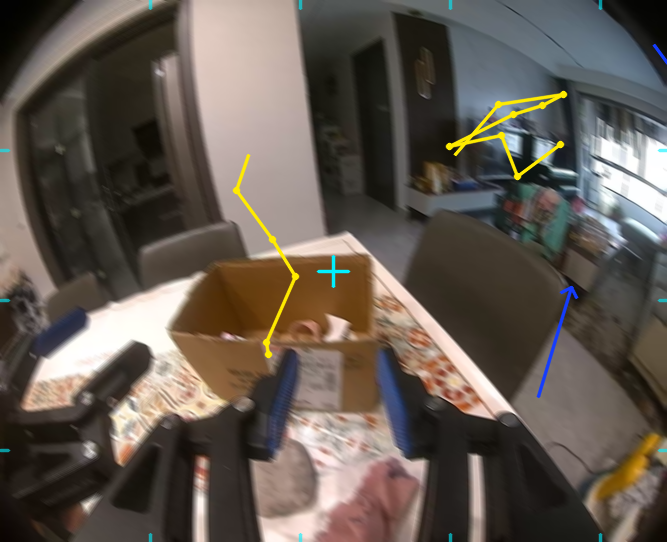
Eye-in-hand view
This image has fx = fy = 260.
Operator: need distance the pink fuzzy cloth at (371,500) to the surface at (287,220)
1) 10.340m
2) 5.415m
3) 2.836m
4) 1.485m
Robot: 4) 1.485m
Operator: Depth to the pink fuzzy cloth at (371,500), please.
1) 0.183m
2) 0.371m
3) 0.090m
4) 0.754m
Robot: 1) 0.183m
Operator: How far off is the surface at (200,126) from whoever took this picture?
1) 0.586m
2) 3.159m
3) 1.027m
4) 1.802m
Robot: 3) 1.027m
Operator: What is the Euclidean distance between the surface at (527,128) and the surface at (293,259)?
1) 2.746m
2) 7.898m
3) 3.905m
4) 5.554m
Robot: 3) 3.905m
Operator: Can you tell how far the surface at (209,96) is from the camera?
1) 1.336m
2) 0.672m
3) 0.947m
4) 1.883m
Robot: 3) 0.947m
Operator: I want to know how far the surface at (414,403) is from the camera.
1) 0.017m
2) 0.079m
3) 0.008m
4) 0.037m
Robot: 2) 0.079m
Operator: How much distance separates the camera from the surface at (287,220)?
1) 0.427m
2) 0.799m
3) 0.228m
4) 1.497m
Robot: 4) 1.497m
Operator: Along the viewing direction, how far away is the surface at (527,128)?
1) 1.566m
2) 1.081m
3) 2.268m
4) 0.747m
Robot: 3) 2.268m
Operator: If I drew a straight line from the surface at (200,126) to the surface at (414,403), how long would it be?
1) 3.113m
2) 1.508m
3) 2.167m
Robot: 2) 1.508m
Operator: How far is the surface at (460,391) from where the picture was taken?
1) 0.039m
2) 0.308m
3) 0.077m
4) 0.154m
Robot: 2) 0.308m
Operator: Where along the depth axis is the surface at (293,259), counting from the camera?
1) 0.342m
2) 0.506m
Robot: 1) 0.342m
